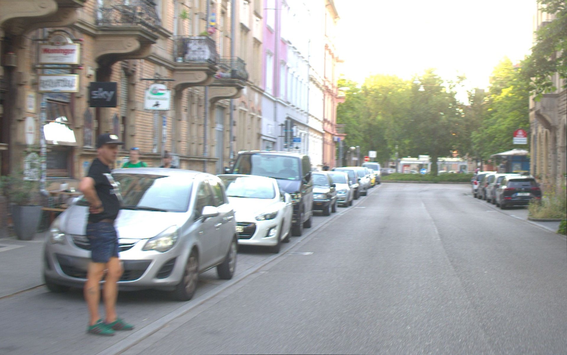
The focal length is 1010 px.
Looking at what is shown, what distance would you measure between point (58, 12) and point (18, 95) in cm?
218

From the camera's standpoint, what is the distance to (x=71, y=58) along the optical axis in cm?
1953

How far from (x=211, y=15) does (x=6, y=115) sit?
736 inches

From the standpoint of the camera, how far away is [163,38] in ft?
79.6

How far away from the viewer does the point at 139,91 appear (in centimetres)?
2689

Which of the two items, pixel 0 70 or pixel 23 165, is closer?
pixel 0 70

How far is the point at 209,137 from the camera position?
117ft

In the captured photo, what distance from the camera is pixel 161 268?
430 inches

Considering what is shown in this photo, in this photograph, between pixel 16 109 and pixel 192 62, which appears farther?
pixel 192 62

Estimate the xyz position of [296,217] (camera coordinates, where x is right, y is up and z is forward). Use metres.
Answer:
(0.28, -0.84, 19.49)

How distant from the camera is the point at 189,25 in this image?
3245 centimetres

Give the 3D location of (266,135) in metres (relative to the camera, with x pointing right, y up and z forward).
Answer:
(-0.72, 1.82, 48.59)

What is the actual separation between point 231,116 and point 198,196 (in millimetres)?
28036

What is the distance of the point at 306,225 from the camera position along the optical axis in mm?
22992

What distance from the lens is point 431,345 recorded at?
29.5ft

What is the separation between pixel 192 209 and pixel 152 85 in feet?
49.9

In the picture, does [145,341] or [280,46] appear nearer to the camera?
[145,341]

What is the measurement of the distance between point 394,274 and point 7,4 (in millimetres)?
8270

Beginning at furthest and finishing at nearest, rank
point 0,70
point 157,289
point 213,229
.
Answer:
1. point 0,70
2. point 213,229
3. point 157,289

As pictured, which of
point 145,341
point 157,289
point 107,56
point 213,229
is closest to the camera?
point 145,341

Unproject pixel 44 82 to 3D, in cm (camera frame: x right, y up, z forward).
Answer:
(-460, 175, 1962)

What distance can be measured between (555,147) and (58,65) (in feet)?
142

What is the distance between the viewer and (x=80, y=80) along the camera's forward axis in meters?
19.5
